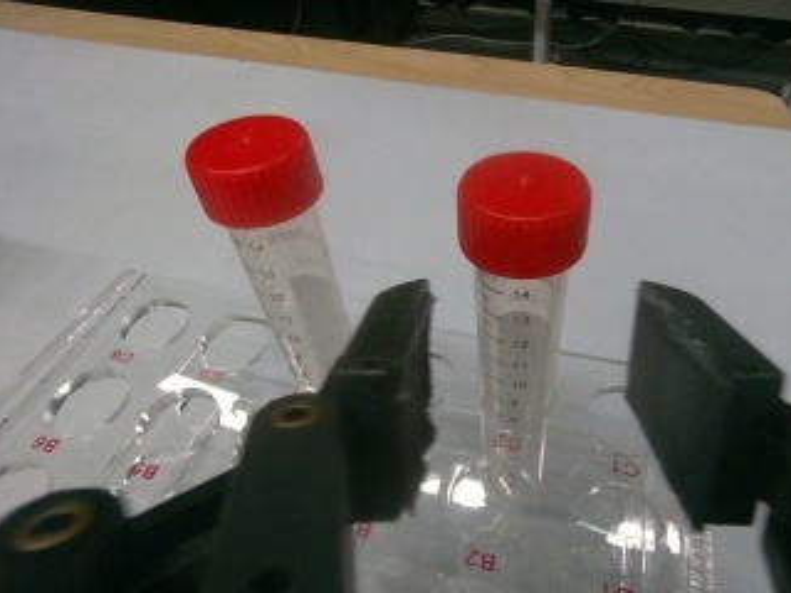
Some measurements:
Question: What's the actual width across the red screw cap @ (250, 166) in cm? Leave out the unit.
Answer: 1.9

